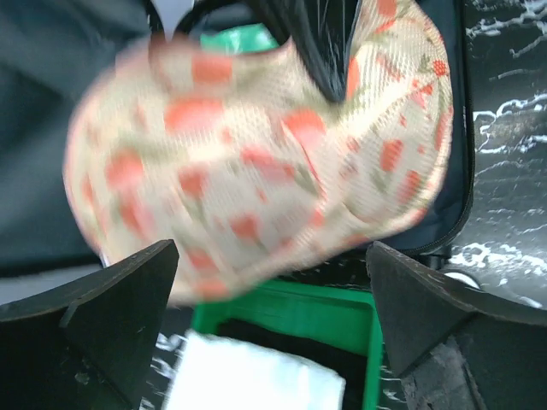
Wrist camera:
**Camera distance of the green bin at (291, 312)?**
18.0 inches

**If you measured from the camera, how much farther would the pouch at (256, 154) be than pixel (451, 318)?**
3.8 inches

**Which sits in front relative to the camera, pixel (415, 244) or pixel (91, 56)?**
Pixel (415, 244)

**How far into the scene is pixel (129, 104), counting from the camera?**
6.9 inches

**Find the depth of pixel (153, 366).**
21.1 inches

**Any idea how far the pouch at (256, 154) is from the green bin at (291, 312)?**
13.0 inches

